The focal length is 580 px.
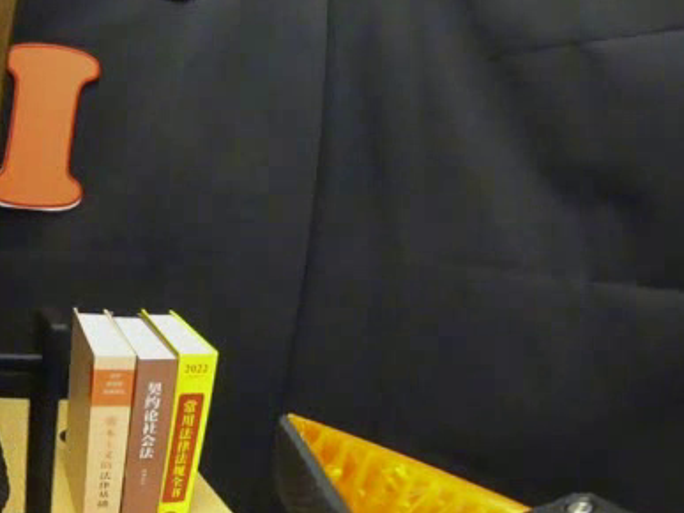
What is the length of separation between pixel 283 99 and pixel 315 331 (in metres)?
0.551

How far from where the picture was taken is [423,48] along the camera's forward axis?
3.416ft

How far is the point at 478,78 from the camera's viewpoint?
0.948m

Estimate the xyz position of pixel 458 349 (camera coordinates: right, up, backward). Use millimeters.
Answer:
(211, -183, -972)

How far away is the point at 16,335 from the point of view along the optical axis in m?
0.909

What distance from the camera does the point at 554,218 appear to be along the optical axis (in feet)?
2.798

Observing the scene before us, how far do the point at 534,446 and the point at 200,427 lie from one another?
1.796 ft

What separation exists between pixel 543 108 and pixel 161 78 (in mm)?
690

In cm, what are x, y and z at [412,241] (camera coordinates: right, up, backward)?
(13.3, 2.8, -105.7)

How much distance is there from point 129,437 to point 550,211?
68.6 centimetres

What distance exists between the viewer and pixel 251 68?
1071mm

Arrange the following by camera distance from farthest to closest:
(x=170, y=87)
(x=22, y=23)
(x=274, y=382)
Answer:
(x=274, y=382) > (x=170, y=87) > (x=22, y=23)

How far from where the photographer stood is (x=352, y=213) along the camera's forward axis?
45.64 inches

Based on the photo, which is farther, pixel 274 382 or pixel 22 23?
pixel 274 382

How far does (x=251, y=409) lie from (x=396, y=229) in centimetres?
53.2

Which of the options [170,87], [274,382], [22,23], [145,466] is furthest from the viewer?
[274,382]

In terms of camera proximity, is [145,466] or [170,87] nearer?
[145,466]

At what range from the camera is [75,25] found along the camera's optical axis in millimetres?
854

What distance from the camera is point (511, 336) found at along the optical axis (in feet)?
2.945

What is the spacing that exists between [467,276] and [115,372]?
62.8 centimetres

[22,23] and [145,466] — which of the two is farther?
[22,23]

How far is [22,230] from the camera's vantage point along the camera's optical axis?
876mm

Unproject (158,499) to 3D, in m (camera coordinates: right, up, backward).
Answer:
(-0.182, -0.329, -0.589)
